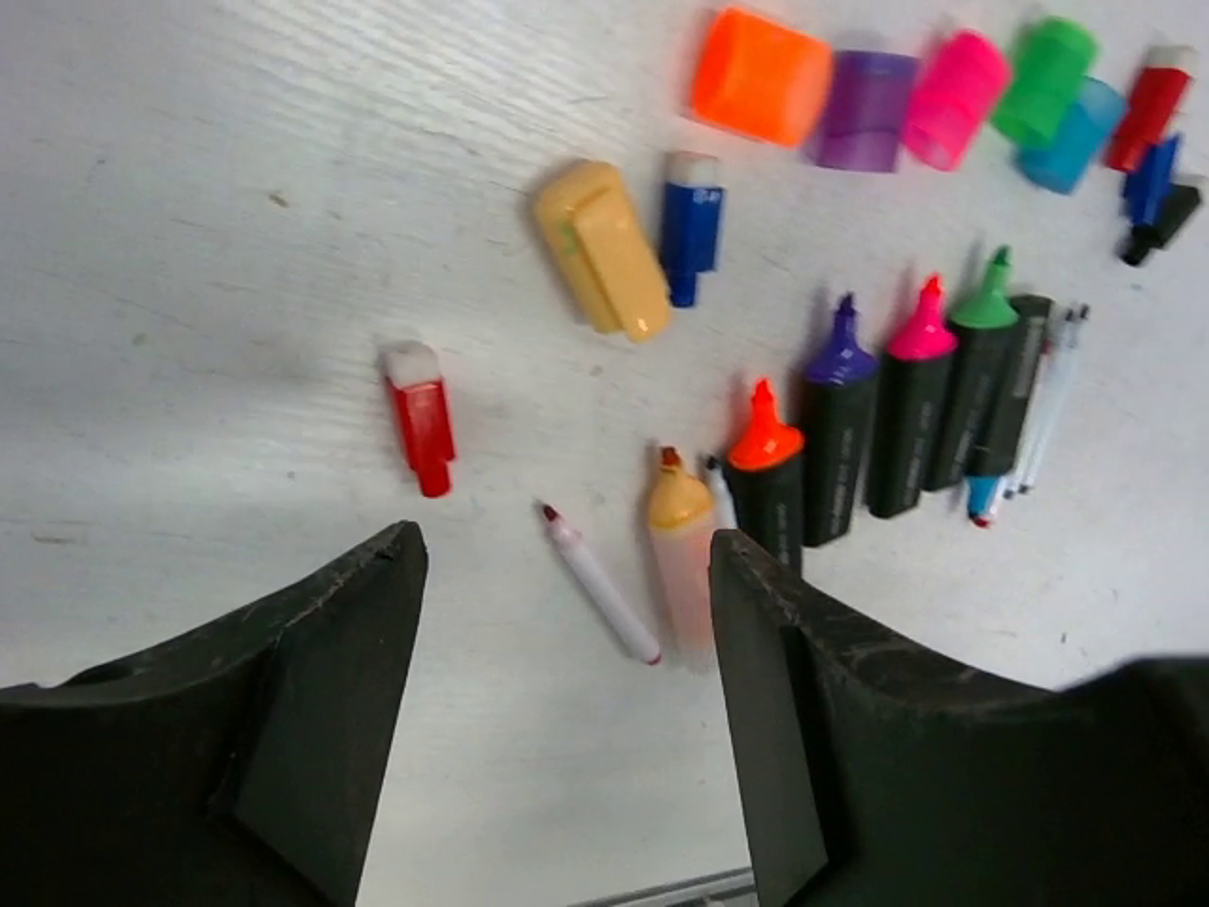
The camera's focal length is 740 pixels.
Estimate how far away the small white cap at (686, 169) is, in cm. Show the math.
True size ~ 1.3 cm
Edge pixels: (667, 169), (718, 169)
Size in pixels = 718 - 667 = 51 px
Depth = focal length * true size / size in pixels = 740 * 1.3 / 51 = 18.9 cm
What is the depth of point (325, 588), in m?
0.107
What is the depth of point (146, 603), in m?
0.188
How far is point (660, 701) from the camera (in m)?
0.302
